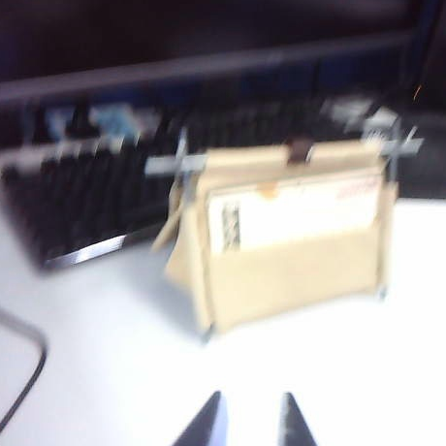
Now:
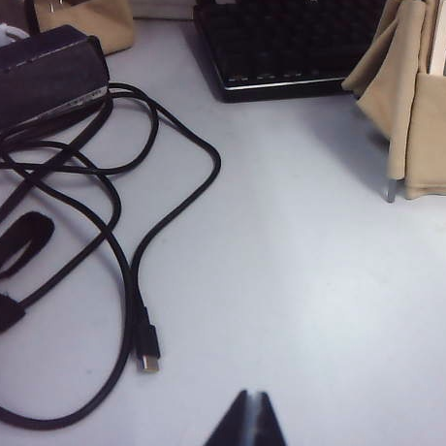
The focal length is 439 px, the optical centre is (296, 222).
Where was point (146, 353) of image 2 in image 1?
out of view
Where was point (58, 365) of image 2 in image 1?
out of view
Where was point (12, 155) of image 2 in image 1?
out of view
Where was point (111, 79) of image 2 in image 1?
out of view
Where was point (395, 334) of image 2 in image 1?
out of view
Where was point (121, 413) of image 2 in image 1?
out of view
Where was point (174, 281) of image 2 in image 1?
out of view
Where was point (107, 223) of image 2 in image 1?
out of view
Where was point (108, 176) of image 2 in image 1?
out of view
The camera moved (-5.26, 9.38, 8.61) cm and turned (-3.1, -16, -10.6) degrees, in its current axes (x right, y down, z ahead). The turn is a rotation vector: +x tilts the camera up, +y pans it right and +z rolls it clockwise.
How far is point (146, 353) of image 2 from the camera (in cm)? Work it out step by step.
In image 1: out of view, so can't triangulate
Estimated depth ≈ 20.7 cm
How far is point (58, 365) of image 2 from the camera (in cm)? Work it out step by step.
In image 1: out of view, so can't triangulate
Estimated depth ≈ 20.1 cm
